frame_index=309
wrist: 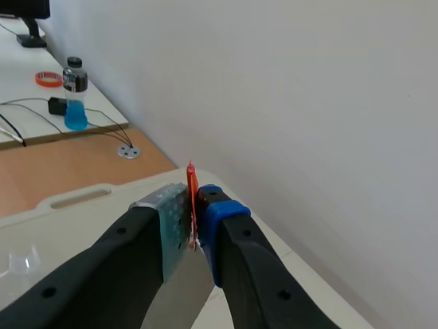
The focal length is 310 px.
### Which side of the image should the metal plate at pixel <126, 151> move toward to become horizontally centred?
right

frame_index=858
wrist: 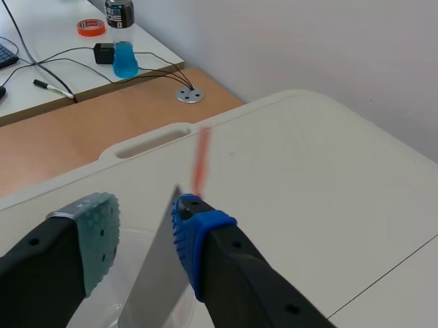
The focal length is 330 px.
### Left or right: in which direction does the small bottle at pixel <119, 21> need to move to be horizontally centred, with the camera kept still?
right

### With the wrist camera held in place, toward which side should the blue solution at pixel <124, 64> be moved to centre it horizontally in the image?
right

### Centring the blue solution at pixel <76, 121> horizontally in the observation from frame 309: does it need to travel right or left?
right

